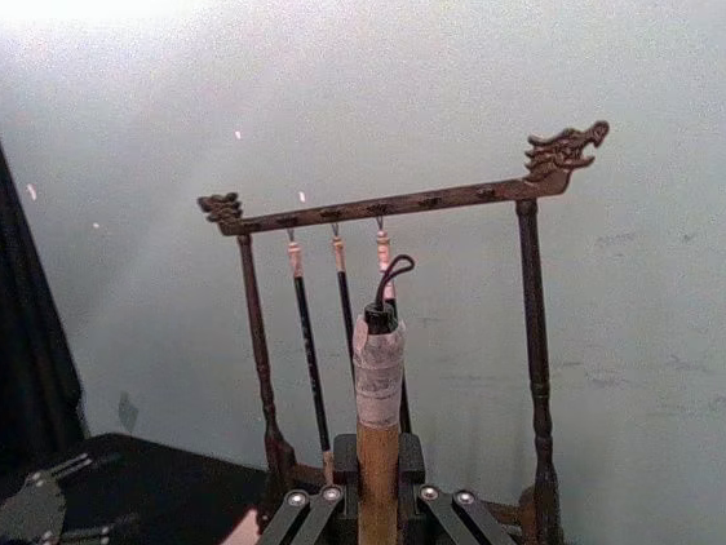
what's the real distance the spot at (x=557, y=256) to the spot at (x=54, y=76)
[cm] 78.5
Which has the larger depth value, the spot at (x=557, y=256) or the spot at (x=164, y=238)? spot at (x=164, y=238)
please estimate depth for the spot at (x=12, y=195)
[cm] 91.3
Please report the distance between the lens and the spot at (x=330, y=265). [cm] 56.4
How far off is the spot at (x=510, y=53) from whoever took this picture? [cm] 41.7
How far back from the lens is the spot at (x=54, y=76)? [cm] 78.0
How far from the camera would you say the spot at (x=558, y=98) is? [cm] 40.5
